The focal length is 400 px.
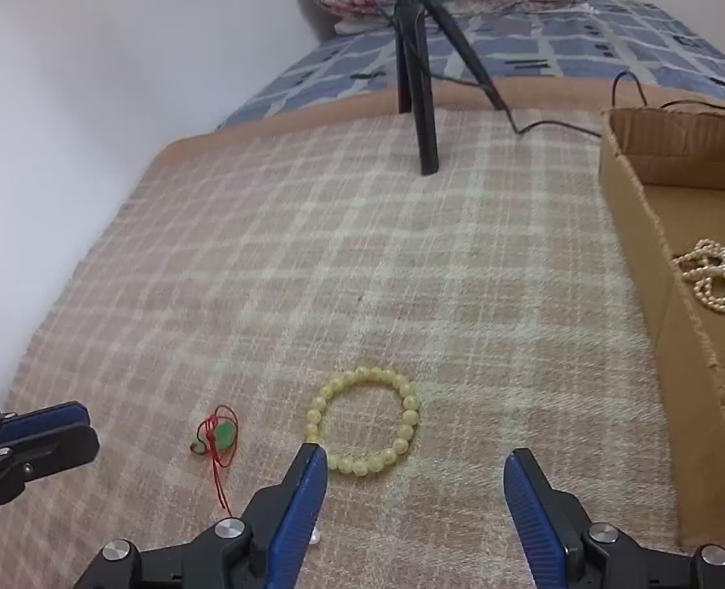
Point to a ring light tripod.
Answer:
(417, 89)

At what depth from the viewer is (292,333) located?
9.82 inches

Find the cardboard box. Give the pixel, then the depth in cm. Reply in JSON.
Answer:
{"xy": [635, 206], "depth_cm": 16.1}

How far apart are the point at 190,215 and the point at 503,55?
1.735 feet

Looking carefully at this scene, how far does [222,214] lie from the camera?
393 millimetres

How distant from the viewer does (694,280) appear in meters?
0.173

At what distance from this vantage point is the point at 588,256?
0.215 metres

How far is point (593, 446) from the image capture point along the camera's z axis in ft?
0.479

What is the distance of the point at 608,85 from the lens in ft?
1.183

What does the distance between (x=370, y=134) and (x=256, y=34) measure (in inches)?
25.17

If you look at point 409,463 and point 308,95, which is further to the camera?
point 308,95

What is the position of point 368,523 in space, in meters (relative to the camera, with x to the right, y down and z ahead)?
(0.001, 0.102, 0.160)

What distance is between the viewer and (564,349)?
182mm

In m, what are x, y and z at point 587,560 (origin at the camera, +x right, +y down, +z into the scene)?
(0.045, 0.054, 0.059)

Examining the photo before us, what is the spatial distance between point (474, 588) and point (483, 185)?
0.264 meters

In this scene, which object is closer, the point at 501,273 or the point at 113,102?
the point at 501,273

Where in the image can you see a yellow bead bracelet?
(365,428)

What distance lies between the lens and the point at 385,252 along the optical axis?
271 mm

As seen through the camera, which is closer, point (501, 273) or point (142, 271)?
point (501, 273)

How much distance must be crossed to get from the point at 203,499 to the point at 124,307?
0.238 m
